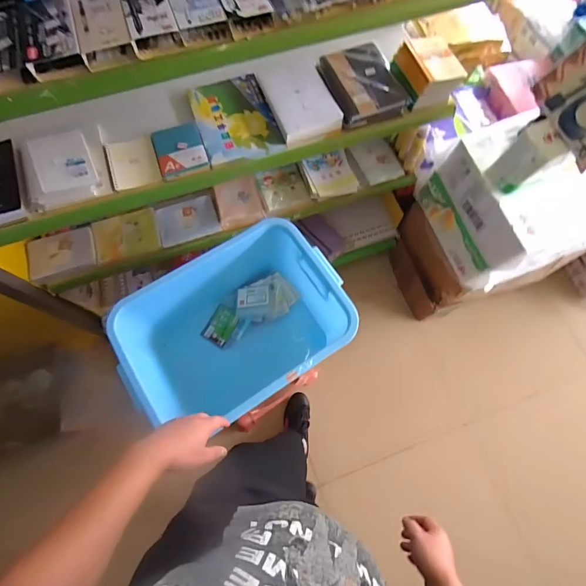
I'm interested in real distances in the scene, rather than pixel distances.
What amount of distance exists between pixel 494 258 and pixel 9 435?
1.586 meters

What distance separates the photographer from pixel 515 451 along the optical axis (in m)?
1.583

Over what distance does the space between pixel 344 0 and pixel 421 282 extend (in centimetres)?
103.9

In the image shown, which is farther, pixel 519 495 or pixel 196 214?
pixel 519 495

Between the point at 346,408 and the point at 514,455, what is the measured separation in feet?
2.560

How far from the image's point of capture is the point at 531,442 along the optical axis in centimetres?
157.5

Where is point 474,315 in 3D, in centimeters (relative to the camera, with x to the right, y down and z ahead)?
(84.2, 10.2, 161.8)

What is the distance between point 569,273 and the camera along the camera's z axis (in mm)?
1554

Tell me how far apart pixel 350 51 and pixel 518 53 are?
85.2cm

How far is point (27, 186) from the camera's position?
2.592ft

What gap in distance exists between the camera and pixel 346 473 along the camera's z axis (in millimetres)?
1571

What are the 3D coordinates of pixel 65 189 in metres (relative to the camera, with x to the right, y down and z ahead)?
(-0.488, -0.222, 0.750)

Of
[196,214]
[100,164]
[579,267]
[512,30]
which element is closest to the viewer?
[100,164]

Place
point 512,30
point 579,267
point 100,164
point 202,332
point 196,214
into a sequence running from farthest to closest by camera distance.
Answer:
point 579,267 > point 512,30 > point 196,214 > point 202,332 > point 100,164

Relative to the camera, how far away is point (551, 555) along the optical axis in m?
1.419

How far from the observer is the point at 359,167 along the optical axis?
118.3 centimetres

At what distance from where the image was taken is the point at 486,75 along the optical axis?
48.87 inches

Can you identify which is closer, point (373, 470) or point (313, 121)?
point (313, 121)

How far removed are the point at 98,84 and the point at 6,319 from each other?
1059 millimetres

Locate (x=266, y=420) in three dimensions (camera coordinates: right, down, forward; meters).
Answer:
(-0.105, 0.499, 1.372)

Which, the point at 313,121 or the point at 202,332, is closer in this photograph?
the point at 313,121

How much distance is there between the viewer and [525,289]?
1575mm

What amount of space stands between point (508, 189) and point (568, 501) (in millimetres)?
1425
